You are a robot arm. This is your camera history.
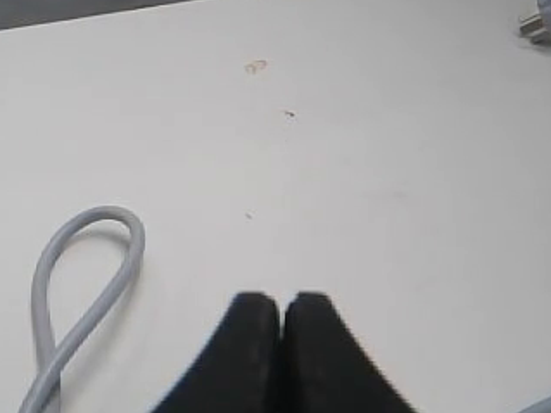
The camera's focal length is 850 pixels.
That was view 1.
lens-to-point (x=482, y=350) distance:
345 mm.
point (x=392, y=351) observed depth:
349 mm.
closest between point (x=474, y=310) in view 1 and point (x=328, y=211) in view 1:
Point (x=474, y=310) in view 1.
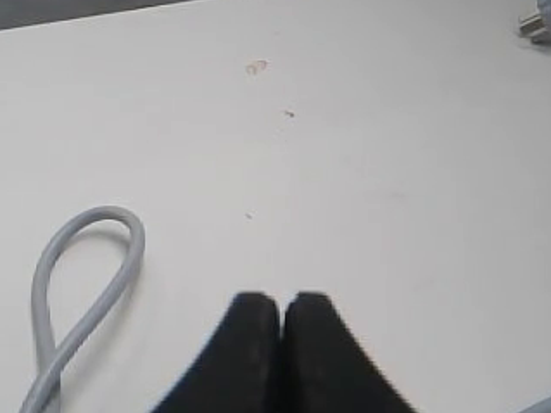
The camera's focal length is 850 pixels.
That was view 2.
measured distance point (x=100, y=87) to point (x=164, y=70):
44 mm.
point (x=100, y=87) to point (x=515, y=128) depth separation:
94 mm.
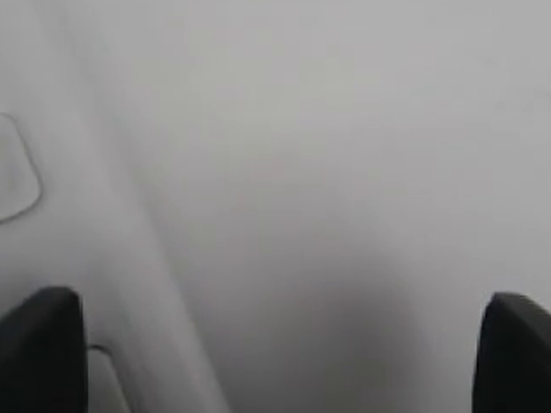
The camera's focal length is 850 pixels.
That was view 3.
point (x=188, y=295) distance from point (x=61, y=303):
43 mm.
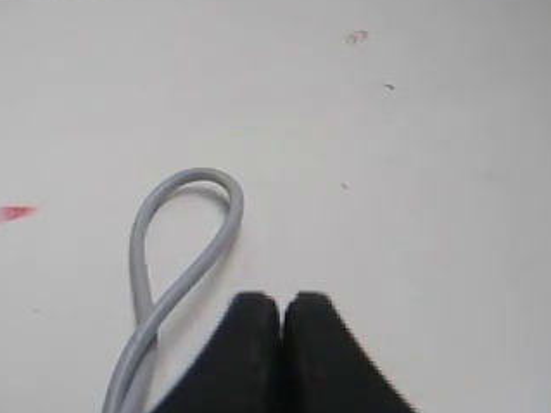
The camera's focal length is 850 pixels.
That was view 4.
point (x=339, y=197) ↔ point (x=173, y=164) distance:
96 mm.
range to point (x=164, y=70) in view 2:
573 mm.
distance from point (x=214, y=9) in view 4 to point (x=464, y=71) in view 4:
199 mm.
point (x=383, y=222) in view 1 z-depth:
416 mm.
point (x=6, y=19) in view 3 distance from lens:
144 mm.
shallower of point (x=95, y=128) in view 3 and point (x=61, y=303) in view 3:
Point (x=61, y=303) in view 3.
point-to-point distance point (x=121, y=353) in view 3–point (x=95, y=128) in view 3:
43 mm.
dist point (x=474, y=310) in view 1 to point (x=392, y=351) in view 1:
42 mm.
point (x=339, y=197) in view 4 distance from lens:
422 mm.
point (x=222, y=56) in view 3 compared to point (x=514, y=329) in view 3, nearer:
Point (x=514, y=329) in view 3.
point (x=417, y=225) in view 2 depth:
412 mm.
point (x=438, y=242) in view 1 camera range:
400 mm.
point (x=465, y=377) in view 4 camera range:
326 mm.
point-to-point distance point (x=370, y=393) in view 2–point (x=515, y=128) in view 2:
403 mm.
